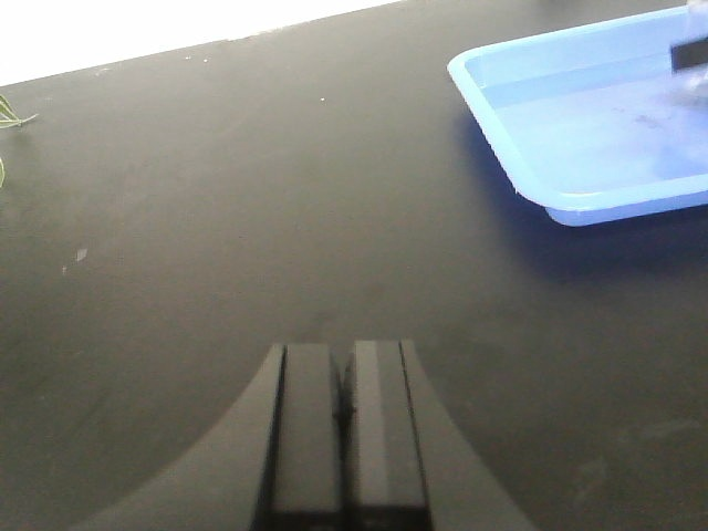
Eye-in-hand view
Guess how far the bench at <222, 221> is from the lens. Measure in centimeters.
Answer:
Looks like 40.3 cm.
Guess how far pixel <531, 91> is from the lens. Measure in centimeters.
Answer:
Looks like 46.6 cm.
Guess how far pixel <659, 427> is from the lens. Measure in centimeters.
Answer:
Looks like 22.1 cm.
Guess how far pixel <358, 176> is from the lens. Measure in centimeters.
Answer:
Looks like 41.7 cm.
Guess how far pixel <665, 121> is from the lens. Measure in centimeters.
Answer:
Looks like 39.2 cm.
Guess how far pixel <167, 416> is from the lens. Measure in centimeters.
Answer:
Looks like 27.0 cm.
